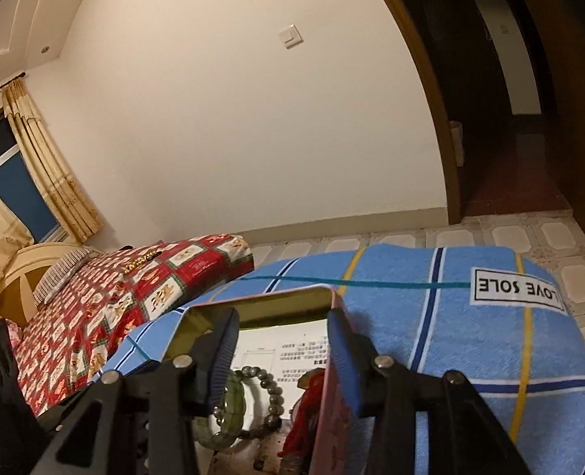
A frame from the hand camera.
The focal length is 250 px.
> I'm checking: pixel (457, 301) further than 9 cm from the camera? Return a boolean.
true
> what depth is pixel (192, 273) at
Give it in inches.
approx. 17 in
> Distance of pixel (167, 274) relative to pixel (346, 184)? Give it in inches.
approx. 39 in
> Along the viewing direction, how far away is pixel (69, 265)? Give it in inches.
approx. 50 in
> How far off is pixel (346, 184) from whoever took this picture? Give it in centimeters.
approx. 123 cm
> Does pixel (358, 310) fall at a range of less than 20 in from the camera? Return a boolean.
true
